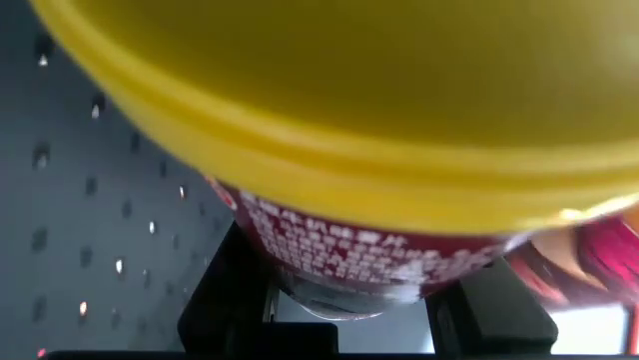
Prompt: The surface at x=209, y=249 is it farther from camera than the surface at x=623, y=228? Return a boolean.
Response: true

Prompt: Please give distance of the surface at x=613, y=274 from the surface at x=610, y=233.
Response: Between the surface at x=613, y=274 and the surface at x=610, y=233, the distance is 2.3 cm.

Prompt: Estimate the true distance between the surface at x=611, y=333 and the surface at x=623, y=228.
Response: A string stretched from the surface at x=611, y=333 to the surface at x=623, y=228 would measure 15.4 cm.

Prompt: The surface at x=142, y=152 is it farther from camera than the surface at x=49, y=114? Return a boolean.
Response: true

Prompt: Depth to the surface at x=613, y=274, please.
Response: In this image, the depth of the surface at x=613, y=274 is roughly 15.7 cm.

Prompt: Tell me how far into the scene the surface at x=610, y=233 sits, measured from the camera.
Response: The camera is separated from the surface at x=610, y=233 by 15.1 cm.

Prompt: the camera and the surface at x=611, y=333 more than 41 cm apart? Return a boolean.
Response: false

